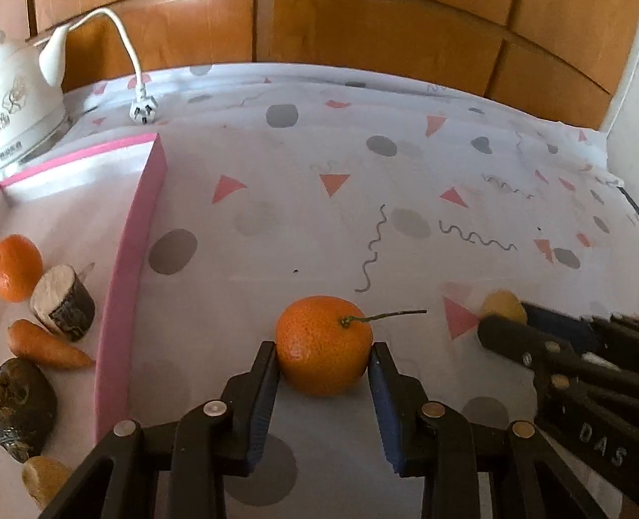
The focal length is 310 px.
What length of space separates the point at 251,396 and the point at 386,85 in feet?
1.448

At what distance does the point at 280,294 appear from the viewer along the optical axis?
15.0cm

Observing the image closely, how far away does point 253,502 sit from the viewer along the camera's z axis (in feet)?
0.277

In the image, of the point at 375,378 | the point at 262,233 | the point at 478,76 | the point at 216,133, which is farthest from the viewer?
the point at 478,76

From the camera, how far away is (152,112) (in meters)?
0.270

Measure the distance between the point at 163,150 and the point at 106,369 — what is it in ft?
0.568

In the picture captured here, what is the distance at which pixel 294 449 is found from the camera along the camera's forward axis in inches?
3.98

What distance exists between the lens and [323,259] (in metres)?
0.170

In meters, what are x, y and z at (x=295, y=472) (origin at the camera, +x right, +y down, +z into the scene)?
(-0.009, 0.080, 0.095)

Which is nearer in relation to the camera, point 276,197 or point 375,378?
point 375,378

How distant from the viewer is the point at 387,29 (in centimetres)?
33.8

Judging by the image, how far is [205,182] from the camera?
0.201 m

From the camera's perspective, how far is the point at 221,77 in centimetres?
33.6

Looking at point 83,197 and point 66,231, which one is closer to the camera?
point 66,231

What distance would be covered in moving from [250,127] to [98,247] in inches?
6.83

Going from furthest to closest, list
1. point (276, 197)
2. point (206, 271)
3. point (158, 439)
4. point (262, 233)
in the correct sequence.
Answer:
point (276, 197), point (262, 233), point (206, 271), point (158, 439)

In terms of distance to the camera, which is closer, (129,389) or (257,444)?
(257,444)

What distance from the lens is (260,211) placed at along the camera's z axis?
189mm

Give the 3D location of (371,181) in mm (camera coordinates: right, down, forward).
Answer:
(41, -61, 233)

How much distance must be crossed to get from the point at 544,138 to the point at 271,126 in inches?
18.48

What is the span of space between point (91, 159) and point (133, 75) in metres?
0.220

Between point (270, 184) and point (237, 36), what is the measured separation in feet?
0.947

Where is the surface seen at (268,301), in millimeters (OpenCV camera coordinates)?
(-25, 20, 146)
